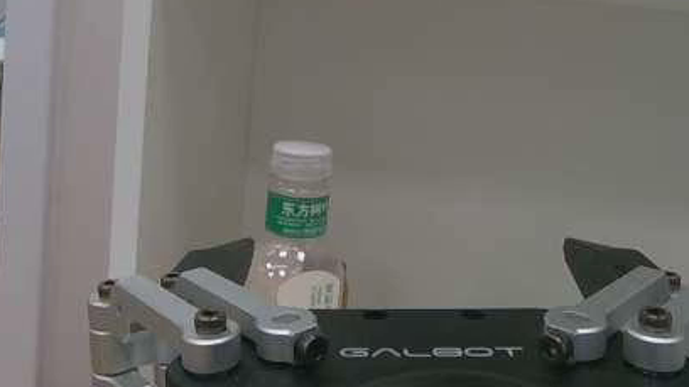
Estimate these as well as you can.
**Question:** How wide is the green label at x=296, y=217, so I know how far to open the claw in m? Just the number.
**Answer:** 0.03

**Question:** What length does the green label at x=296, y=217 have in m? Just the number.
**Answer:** 0.04

